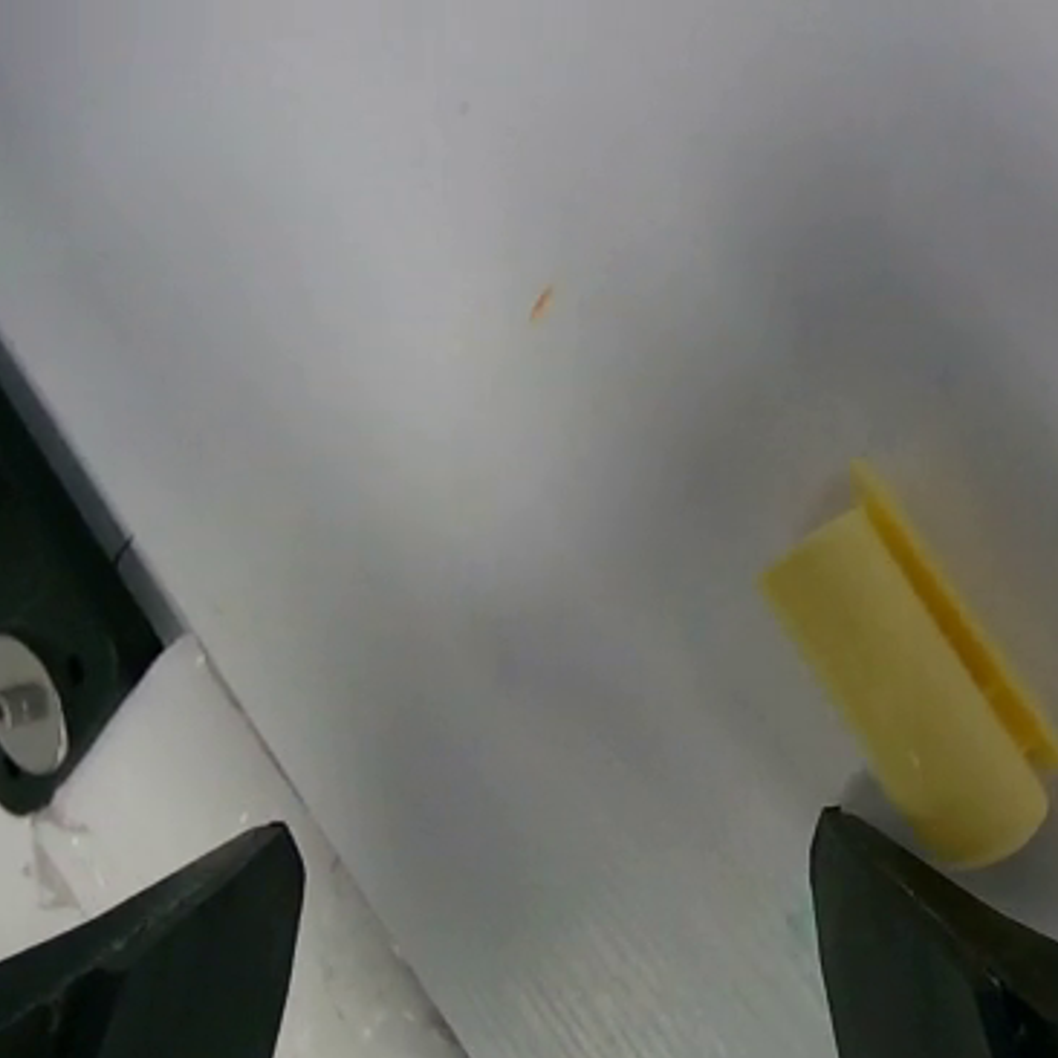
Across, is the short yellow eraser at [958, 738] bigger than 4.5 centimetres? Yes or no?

no

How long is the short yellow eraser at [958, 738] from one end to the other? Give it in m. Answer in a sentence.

At its longest, the short yellow eraser at [958, 738] measures roughly 0.040 metres.

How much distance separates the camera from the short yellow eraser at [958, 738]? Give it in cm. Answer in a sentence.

The depth of the short yellow eraser at [958, 738] is 12.2 centimetres.

